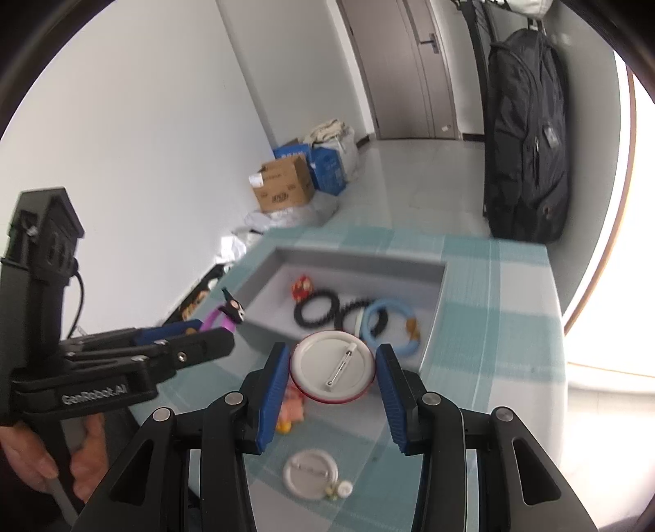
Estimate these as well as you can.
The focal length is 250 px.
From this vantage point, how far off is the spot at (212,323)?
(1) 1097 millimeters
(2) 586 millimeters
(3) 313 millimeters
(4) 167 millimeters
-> 4
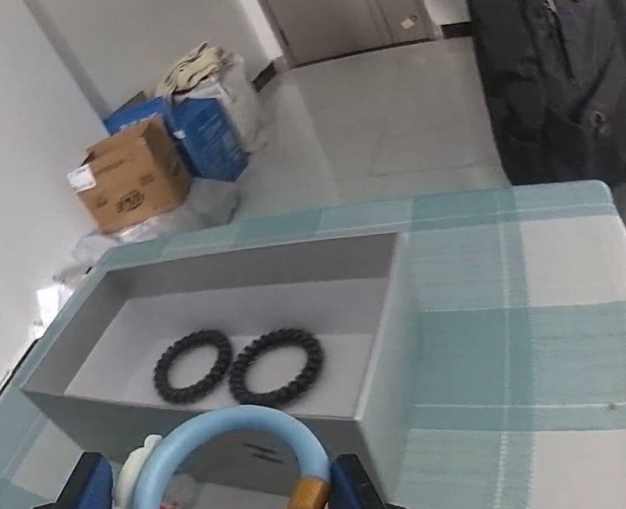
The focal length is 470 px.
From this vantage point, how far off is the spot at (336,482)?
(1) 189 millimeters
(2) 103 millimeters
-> 2
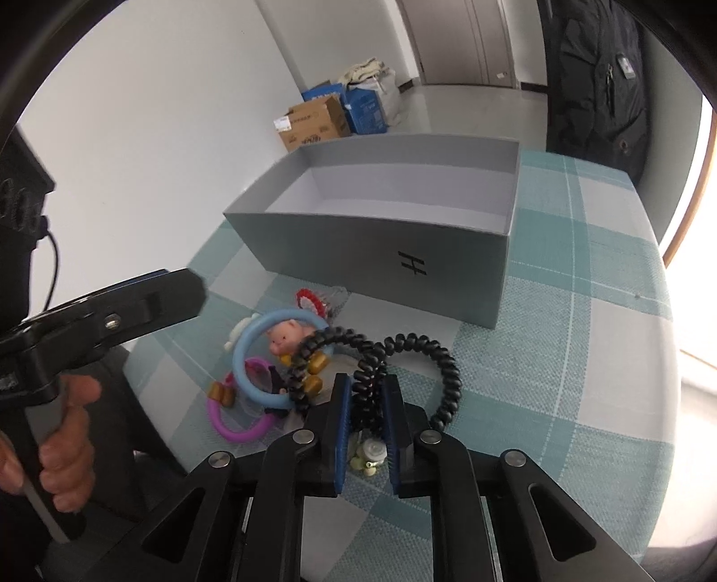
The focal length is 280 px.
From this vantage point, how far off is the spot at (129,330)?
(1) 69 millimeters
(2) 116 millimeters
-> 1
